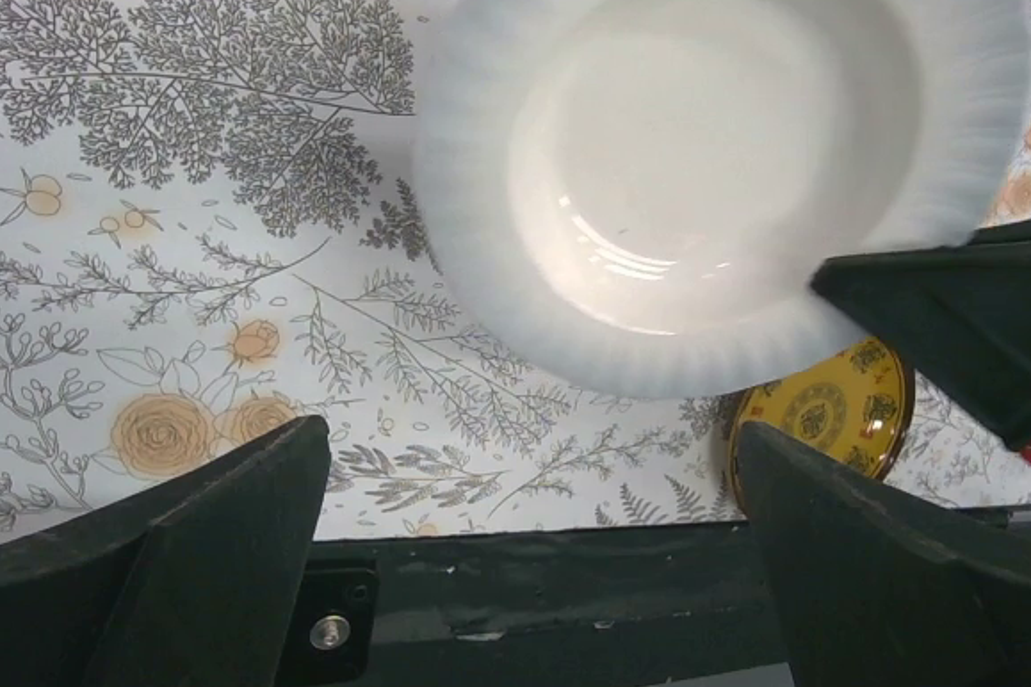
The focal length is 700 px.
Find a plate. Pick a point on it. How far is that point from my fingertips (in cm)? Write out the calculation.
Where the fingertips would meet: pixel (531, 434), depth ≈ 14.9 cm
Plate: pixel (681, 111), depth ≈ 22.6 cm
Ahead = object depth − fingertip depth = 22.6 − 14.9 = 7.7 cm
Right of the fingertips ≈ 4.8 cm
Down from the fingertips ≈ -9.6 cm
Total distance = √(ahead² + right² + down²) = √(7.7² + 4.8² + (-9.6)²) = 13.2 cm
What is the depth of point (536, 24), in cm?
18.0
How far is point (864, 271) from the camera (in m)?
0.236
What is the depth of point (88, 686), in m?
0.070
